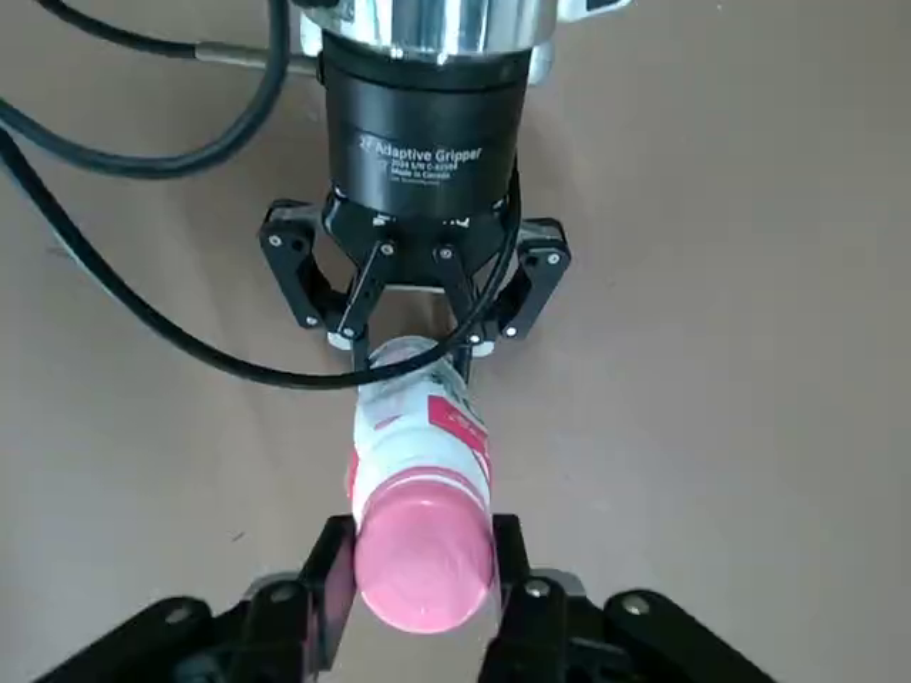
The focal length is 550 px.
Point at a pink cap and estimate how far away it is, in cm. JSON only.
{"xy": [426, 564], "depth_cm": 14.4}
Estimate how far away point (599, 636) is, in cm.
10.0
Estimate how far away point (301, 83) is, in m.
0.320
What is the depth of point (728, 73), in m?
0.328
